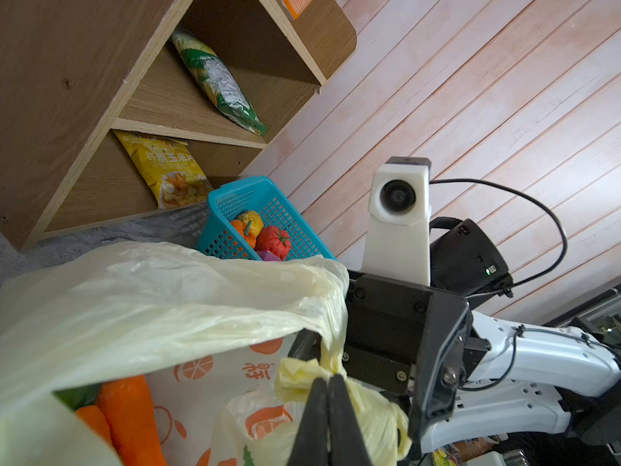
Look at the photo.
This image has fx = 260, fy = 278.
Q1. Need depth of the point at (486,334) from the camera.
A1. Approximately 260 millimeters.

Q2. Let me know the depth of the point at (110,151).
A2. Estimated at 411 millimeters.

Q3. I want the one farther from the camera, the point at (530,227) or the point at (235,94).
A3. The point at (530,227), I'd say.

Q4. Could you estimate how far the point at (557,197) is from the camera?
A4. Maybe 540 millimeters.

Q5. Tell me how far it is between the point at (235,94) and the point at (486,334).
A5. Best guess: 425 millimeters.

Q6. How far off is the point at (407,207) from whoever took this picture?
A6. It's about 168 millimeters away.

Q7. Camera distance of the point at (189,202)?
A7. Around 458 millimeters.

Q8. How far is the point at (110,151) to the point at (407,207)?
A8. Roughly 444 millimeters in a straight line.

